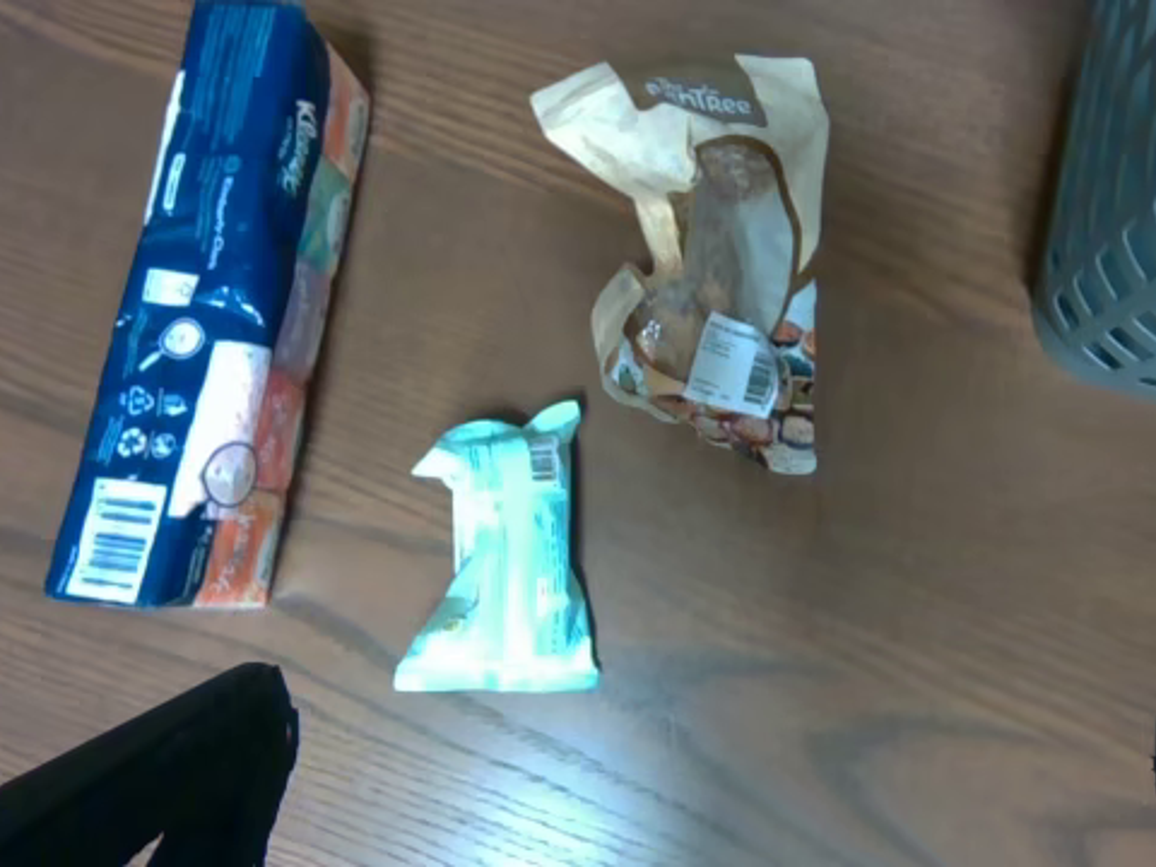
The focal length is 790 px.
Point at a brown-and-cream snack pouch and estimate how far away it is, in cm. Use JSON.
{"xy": [702, 136], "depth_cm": 35.4}
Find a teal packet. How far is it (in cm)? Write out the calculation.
Position in the image: (504, 641)
Edges: (496, 422), (496, 689)
Size in the image = 689 - 422 = 267 px
Physical size ~ 11.6 cm
Depth = focal length * physical size / size in the image = 790 * 11.6 / 267 = 34.3 cm
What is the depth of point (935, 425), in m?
0.383
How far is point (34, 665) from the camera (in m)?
0.362
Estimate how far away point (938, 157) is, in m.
0.410
